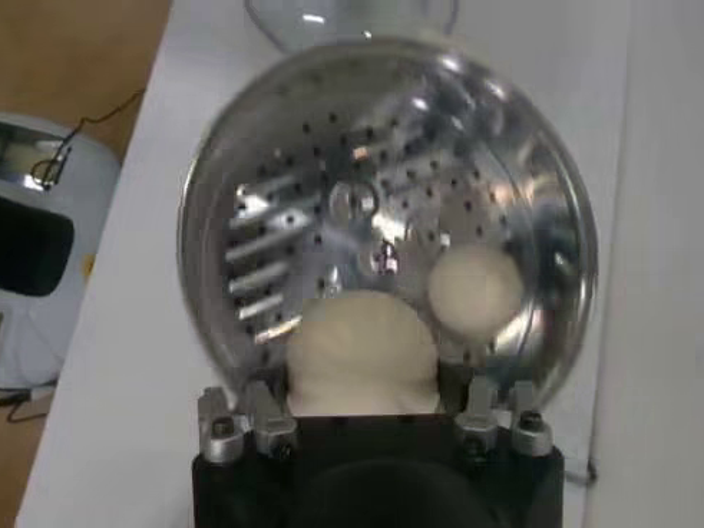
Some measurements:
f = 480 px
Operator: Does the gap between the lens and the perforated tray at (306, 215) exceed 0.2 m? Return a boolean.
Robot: true
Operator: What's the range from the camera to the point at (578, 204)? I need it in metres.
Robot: 0.346 m
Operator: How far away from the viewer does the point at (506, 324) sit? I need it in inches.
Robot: 14.6 in
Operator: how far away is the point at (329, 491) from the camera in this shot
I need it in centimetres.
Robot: 12.5 cm
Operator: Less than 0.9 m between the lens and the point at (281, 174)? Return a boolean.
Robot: true
